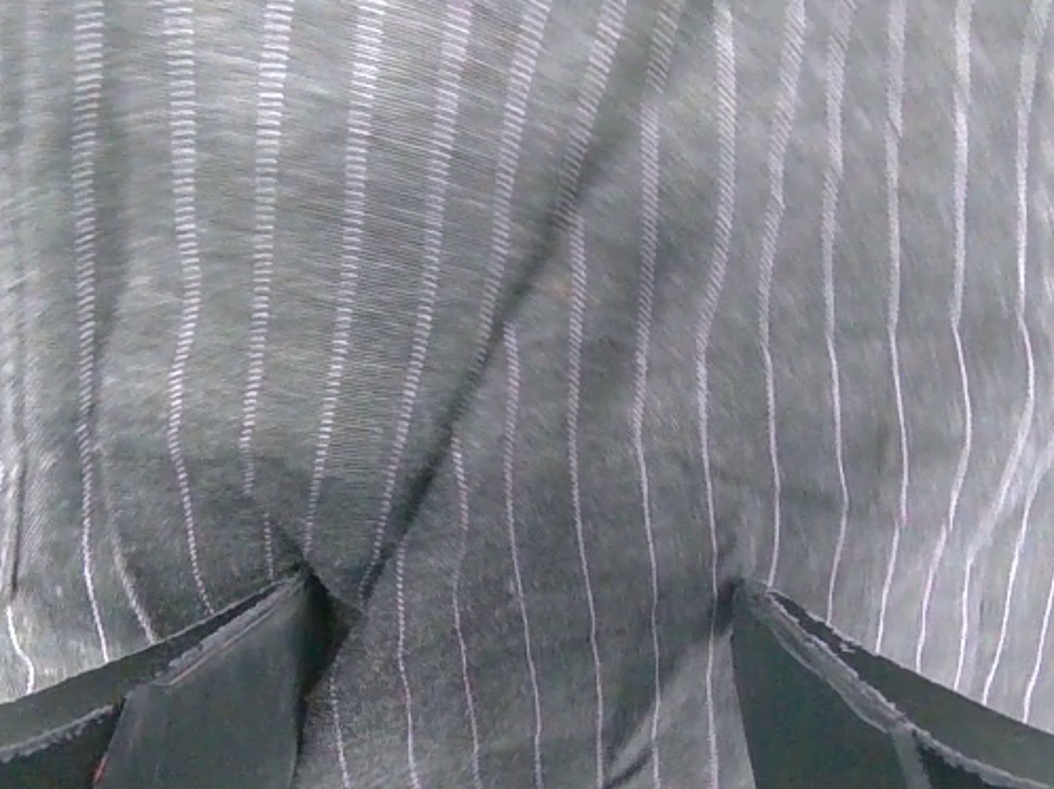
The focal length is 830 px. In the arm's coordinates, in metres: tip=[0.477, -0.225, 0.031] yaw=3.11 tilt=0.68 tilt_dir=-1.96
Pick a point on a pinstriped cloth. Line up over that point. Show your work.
Pinstriped cloth: pixel (549, 312)
Where the gripper would land: (524, 594)
Offset right in the image: about 0.002 m
Offset up in the image: about 0.050 m
Image right, in the arm's axes = (cos(yaw), sin(yaw)) = (cos(3.11), sin(3.11)) = (-1.000, 0.032)
Image up, in the arm's axes = (-sin(yaw), cos(yaw)) = (-0.032, -1.000)
Move = offset right * image right + offset up * image up = 0.002 * (-1.000, 0.032) + 0.050 * (-0.032, -1.000) = (-0.004, -0.050) m
Target = tip + move = (0.477, -0.225) + (-0.004, -0.050) = (0.473, -0.275) m
Length of the move = sqrt((-0.004)^2 + (-0.050)^2) = 0.050 m
Lined up before the move (within 0.02 m)? 0.050 >= 0.02, so no
